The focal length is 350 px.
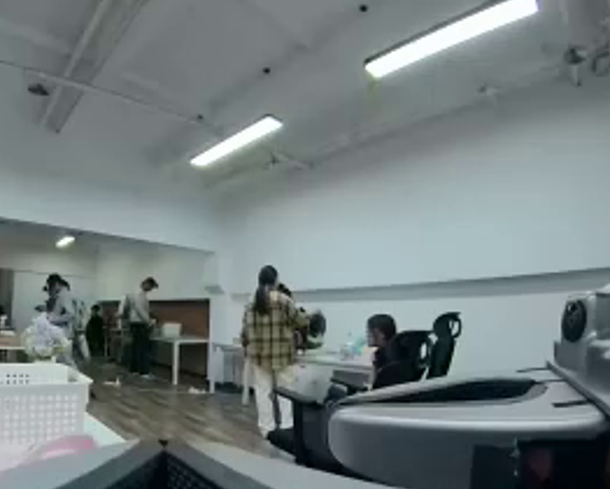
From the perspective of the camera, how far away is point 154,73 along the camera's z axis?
3.13 metres

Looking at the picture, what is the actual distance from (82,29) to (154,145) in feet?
6.65

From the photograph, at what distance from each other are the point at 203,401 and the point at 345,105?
12.658 ft

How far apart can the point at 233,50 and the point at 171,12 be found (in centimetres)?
69.2

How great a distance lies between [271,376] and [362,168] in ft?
8.66

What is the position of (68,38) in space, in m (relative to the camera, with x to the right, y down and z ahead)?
(-1.984, -2.014, 2.500)

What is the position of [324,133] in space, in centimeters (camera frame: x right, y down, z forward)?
(27.9, -133.6, 440.9)

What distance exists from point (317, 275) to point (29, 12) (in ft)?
13.65

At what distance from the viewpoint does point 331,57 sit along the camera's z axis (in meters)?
3.21

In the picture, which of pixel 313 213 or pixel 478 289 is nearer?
pixel 478 289

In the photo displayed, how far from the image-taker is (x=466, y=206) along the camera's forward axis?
145.02 inches

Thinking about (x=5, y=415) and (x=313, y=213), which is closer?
(x=5, y=415)

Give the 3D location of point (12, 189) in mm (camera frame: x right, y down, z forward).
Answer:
(-3213, -715, 3021)

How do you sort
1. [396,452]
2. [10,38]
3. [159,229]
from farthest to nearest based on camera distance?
1. [159,229]
2. [10,38]
3. [396,452]

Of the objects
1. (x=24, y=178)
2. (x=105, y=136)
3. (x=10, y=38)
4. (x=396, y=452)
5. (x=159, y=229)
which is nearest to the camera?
(x=396, y=452)

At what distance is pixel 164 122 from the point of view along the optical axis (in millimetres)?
3904

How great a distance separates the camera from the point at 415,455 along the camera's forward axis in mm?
120

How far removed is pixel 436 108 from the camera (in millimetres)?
3903

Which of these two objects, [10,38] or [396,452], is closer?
[396,452]

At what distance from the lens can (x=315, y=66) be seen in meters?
3.33

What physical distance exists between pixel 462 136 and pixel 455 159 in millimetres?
252

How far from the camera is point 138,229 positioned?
4300mm

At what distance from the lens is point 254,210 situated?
17.002 feet
